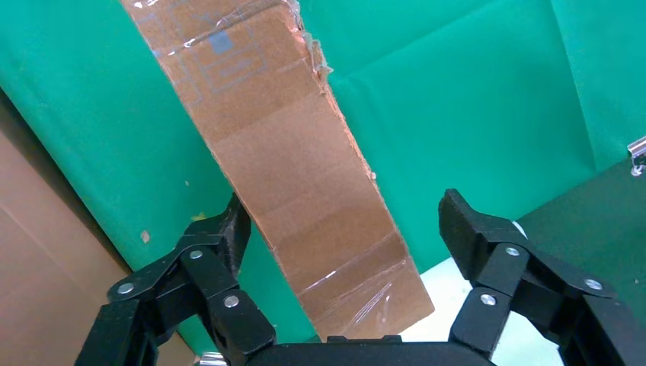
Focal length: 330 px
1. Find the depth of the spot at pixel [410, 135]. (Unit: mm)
about 396 millimetres
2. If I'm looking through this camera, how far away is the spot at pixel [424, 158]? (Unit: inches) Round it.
about 16 inches
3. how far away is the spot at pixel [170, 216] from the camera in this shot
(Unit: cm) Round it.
about 36 centimetres
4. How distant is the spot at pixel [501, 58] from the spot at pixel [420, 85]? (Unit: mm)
about 108 millimetres
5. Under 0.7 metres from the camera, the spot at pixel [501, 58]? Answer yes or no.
yes
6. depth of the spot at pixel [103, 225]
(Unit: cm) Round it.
about 35 centimetres
